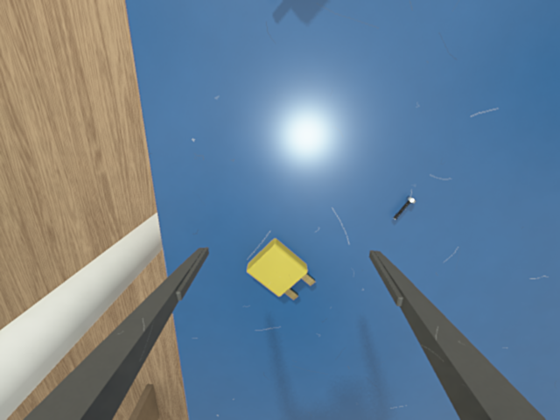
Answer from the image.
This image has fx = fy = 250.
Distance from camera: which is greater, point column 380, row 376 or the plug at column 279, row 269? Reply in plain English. Of point column 380, row 376 and the plug at column 279, row 269, the one sitting further away is point column 380, row 376.
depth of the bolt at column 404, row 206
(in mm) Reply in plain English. Along the camera's viewing axis, the bolt at column 404, row 206 is 205mm out.
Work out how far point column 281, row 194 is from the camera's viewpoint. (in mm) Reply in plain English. The range from the camera to point column 281, row 194 is 208mm.
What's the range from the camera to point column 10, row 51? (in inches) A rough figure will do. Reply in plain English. Point column 10, row 51 appears at a camera distance of 28in.
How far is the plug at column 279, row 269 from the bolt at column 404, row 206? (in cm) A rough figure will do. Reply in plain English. A string stretched from the plug at column 279, row 269 to the bolt at column 404, row 206 would measure 12cm.
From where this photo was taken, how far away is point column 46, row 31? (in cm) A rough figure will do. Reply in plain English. Measured from the camera, point column 46, row 31 is 69cm away.
